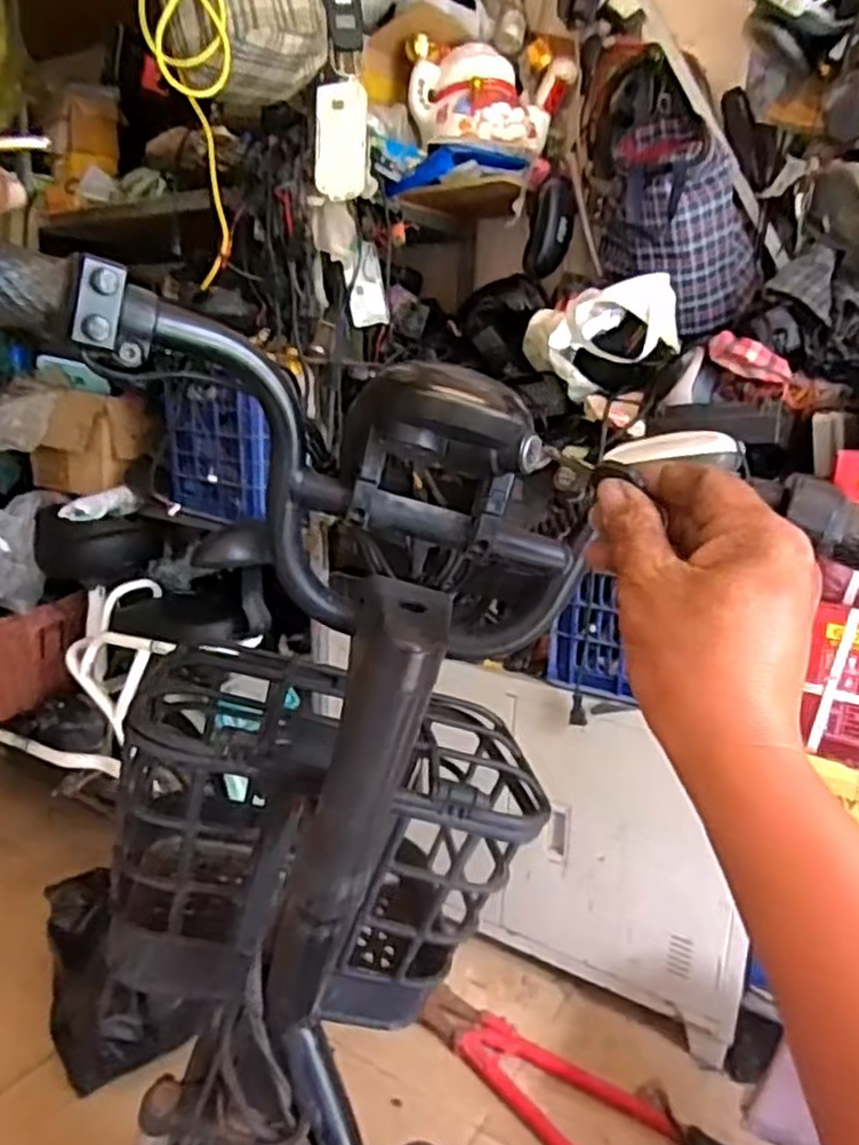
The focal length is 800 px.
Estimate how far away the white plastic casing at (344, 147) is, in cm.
123.3
